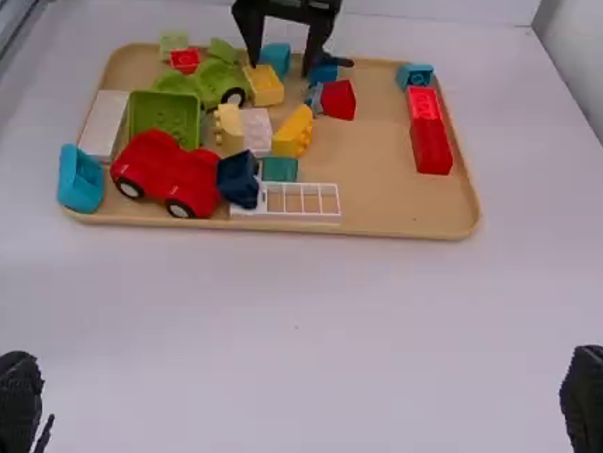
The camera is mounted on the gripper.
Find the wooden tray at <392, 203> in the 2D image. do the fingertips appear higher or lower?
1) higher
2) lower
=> 2
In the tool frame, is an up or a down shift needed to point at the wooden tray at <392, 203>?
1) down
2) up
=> 1
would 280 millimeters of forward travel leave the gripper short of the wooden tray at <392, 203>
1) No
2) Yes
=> 2
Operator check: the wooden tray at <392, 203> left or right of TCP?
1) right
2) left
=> 1
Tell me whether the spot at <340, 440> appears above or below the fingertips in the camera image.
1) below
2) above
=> 1
